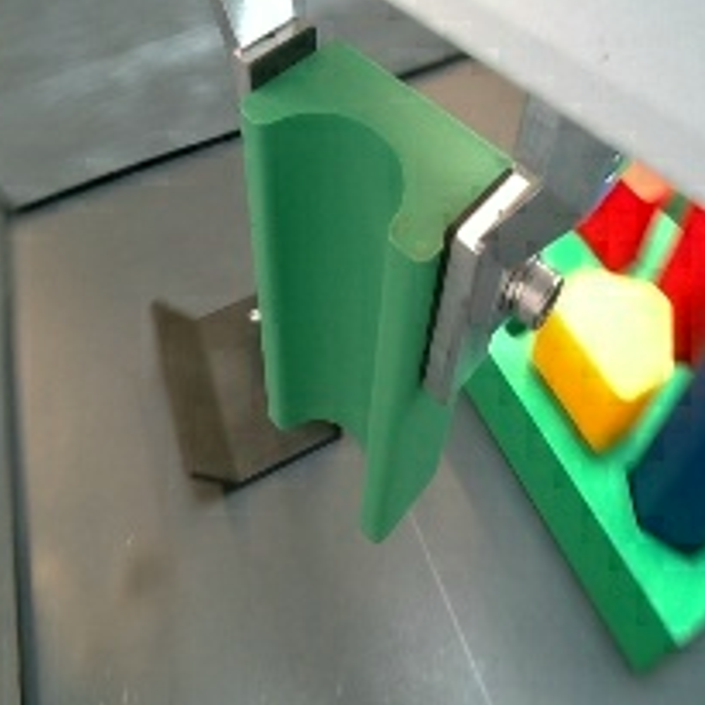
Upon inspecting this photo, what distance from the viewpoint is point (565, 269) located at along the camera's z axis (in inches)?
15.47

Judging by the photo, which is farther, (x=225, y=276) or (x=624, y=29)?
(x=225, y=276)

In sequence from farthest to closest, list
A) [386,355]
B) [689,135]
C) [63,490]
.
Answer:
[63,490] > [386,355] > [689,135]

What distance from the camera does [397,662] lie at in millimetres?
314

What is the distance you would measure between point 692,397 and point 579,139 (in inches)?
8.35

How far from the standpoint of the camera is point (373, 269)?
15.8 centimetres

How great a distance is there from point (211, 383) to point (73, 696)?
0.176 m

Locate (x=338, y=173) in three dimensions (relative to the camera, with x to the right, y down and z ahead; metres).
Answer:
(-0.004, -0.036, 0.145)

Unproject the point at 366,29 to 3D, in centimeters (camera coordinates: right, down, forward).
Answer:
(1.4, -25.4, 57.5)

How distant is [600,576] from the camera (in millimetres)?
315

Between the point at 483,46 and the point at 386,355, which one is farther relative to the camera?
the point at 386,355

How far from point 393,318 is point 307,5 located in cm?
50.9

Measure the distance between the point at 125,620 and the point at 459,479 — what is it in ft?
0.746

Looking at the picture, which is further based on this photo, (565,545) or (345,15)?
(345,15)

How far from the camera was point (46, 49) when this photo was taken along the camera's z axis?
496mm

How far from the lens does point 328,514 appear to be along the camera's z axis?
1.172ft

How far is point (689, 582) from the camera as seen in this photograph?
0.286 m

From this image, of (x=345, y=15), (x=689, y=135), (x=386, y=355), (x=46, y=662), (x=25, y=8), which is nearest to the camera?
(x=689, y=135)

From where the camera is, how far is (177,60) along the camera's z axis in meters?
0.526

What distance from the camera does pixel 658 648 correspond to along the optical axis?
0.286m

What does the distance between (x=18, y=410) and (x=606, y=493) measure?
40.9 centimetres

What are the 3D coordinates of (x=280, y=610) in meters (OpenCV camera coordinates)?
(-0.045, 0.120, 0.327)

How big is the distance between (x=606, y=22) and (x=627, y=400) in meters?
0.247
